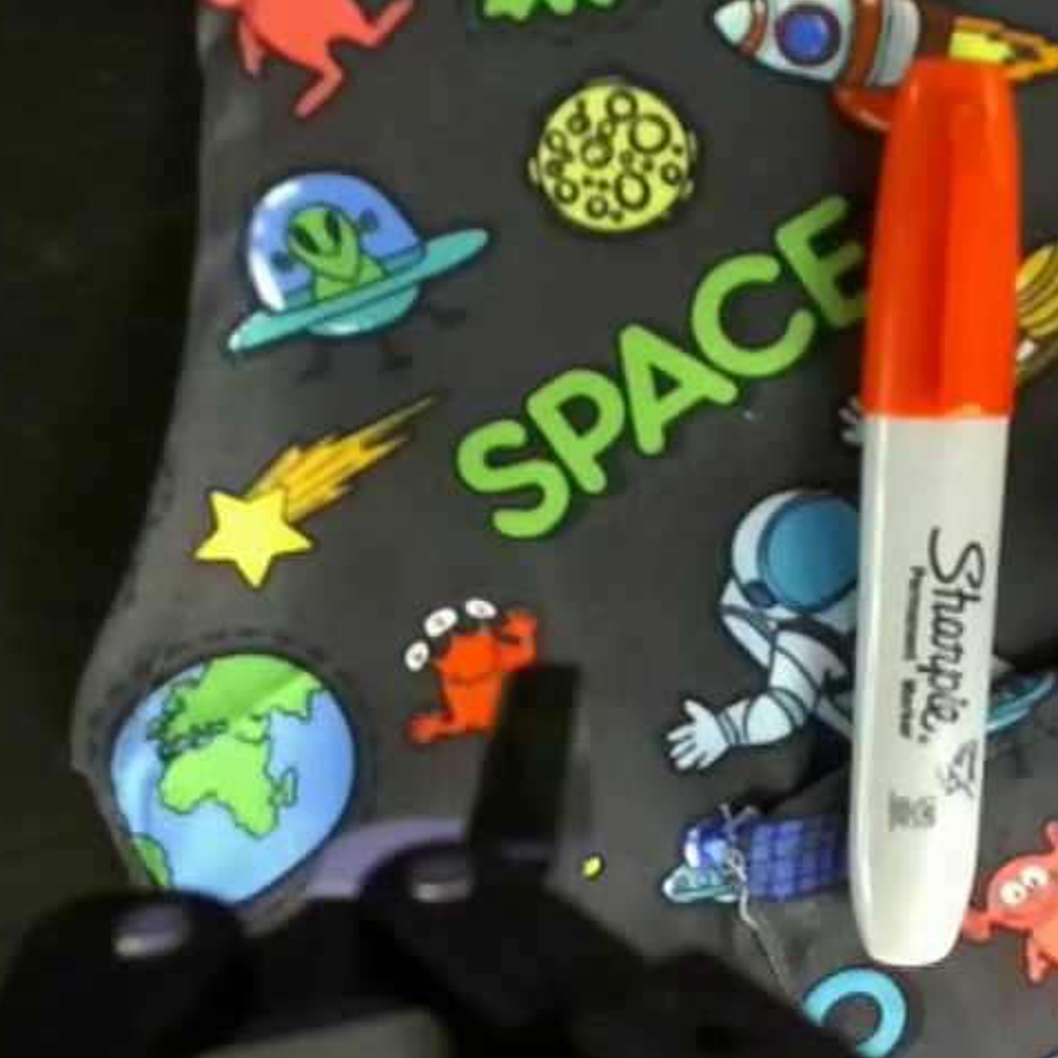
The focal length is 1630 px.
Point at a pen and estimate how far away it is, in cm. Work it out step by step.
Pixel: (945, 211)
Edge pixels: (905, 966), (956, 60)
Span in pixels = √((956 − 905)² + (966 − 60)²) = 907 px
Actual span ≈ 13.8 cm
Depth = focal length × actual span / span in pixels = 1630 × 13.8 / 907 = 24.8 cm
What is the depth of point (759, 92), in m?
0.239
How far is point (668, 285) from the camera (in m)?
0.244
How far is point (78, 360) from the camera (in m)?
0.243
